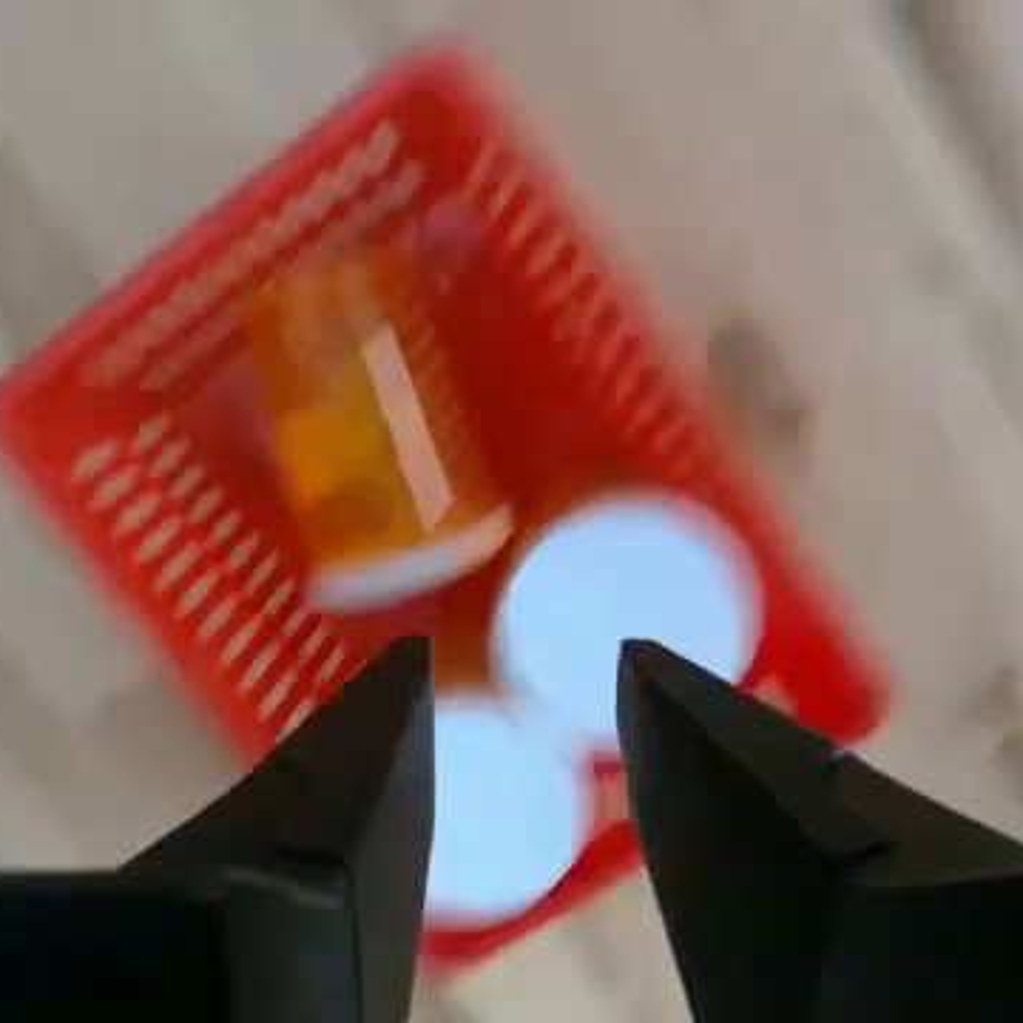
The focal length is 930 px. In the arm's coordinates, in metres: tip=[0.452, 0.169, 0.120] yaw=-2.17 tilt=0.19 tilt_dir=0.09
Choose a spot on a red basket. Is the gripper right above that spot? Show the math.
Red basket: pixel (436, 453)
Where the gripper would land: (543, 553)
Error right in the picture ≈ -0.022 m
Error up in the picture ≈ 0.014 m
Picture right, in the arm's axes = (cos(yaw), sin(yaw)) = (cos(-2.17), sin(-2.17)) = (-0.564, -0.826)
Picture up, in the arm's axes = (-sin(yaw), cos(yaw)) = (0.826, -0.564)
Move = error right × picture right + error up × picture up = -0.022 × (-0.564, -0.826) + 0.014 × (0.826, -0.564) = (0.024, 0.010) m
Goal = tip + move = (0.452, 0.169) + (0.024, 0.010) = (0.476, 0.179) m
Length of the move = √(0.024² + 0.010²) = 0.026 m
Lined up (within 0.02 m)? 0.026 ≥ 0.02, so no
